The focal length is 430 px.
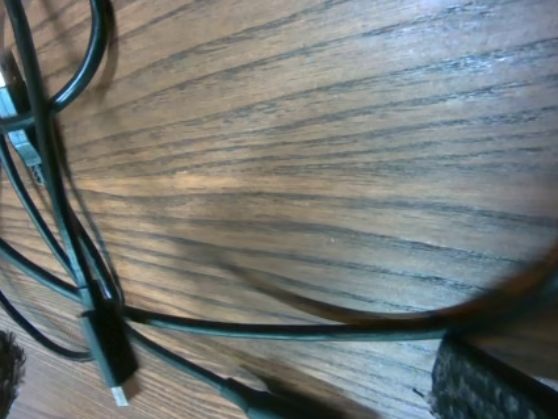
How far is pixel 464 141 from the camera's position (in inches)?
3.39

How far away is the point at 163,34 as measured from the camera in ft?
0.361

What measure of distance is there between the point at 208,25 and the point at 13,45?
0.089 metres

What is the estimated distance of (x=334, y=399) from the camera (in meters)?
0.134

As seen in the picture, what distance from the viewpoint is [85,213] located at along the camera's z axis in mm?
162

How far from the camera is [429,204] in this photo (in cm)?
9.4

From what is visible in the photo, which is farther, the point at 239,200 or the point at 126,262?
the point at 126,262

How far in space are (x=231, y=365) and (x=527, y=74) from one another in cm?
12.5

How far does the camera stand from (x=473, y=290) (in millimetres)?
98

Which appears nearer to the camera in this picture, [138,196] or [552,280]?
[552,280]

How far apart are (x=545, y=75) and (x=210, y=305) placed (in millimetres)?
112

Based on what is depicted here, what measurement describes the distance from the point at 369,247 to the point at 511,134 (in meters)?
0.039

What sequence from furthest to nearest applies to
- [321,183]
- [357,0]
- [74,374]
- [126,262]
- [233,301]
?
[74,374] → [126,262] → [233,301] → [321,183] → [357,0]

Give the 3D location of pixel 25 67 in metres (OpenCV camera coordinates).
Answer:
(-0.083, -0.047, 0.130)

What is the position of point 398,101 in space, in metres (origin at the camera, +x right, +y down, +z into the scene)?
(0.024, -0.022, 0.089)

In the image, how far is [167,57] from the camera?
0.112 m

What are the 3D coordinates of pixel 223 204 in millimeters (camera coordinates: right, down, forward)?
(-16, -2, 123)

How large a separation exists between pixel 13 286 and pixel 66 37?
0.542 feet

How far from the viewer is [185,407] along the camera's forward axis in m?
0.182

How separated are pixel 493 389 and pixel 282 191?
0.061m

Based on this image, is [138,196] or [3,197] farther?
[3,197]

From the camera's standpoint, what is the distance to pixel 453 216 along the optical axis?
0.093 meters

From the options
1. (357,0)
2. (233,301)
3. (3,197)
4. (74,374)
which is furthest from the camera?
(74,374)
